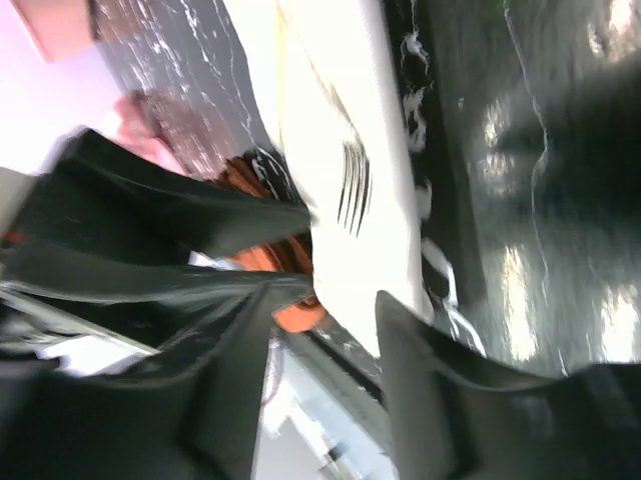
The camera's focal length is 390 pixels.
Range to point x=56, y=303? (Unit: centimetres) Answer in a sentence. The range from the camera to point x=56, y=303 is 15.4cm.
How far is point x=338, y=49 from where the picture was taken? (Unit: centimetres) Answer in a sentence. Point x=338, y=49 sits 11.4cm from the camera.
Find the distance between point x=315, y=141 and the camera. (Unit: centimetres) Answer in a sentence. The range from the camera to point x=315, y=141 is 15.8cm.
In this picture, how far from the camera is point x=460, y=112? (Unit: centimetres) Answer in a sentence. Measured from the camera, point x=460, y=112 is 11.9cm away.
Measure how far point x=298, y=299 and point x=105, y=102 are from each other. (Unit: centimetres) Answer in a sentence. The distance of point x=298, y=299 from point x=105, y=102 is about 73.3cm.
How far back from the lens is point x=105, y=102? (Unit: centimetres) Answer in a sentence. The range from the camera to point x=105, y=102 is 73.0cm.
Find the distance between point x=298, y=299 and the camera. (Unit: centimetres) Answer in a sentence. The distance from the camera to point x=298, y=299 is 19.0cm.
